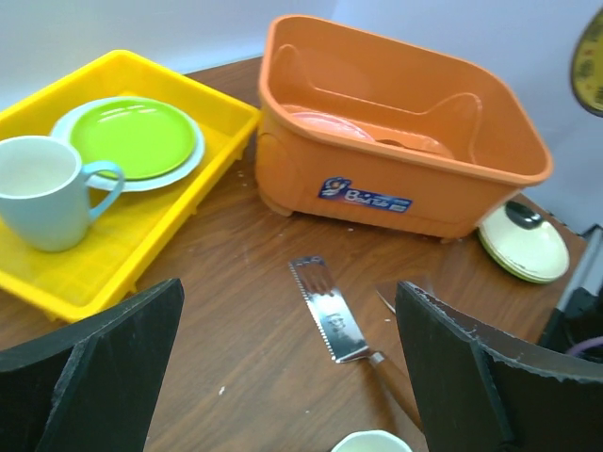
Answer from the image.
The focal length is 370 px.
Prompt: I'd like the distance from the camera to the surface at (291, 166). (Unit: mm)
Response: The depth is 429 mm.

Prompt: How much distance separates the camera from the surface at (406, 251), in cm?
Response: I'd estimate 53.4 cm.

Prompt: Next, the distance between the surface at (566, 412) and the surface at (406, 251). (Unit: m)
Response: About 0.493 m, straight-line.

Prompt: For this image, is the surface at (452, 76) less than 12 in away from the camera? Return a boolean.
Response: false

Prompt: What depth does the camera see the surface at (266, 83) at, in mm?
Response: Its depth is about 397 mm.

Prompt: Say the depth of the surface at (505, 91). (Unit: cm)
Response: It's roughly 56.3 cm from the lens.

